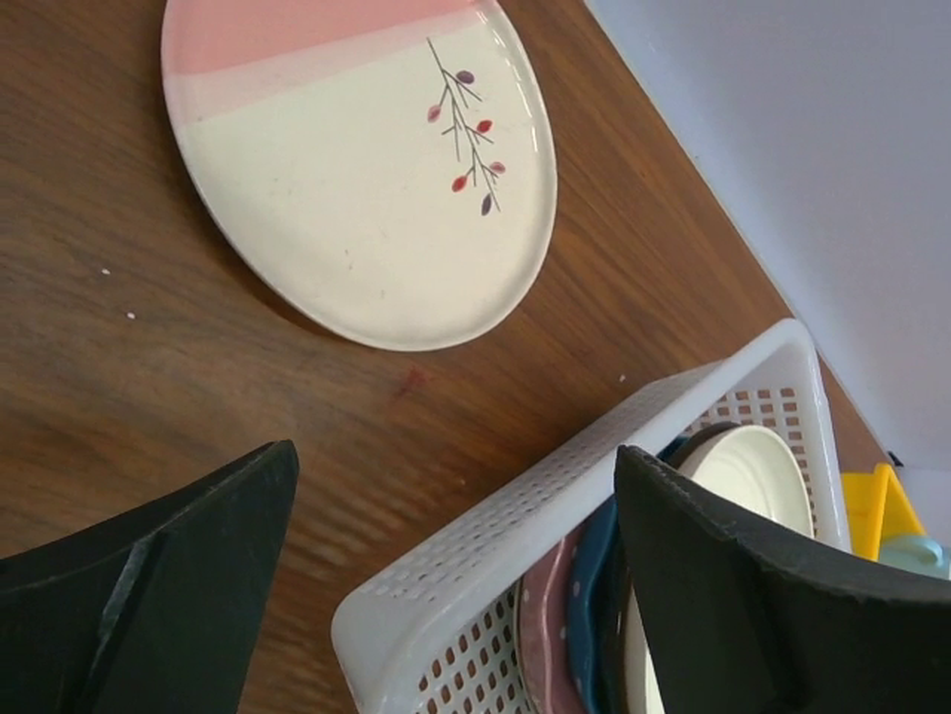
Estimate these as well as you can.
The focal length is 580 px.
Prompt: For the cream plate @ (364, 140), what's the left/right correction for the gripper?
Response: 4.6 cm left

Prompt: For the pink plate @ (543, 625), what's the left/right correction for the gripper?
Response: 3.6 cm right

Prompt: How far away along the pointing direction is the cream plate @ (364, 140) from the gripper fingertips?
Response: 17.1 cm

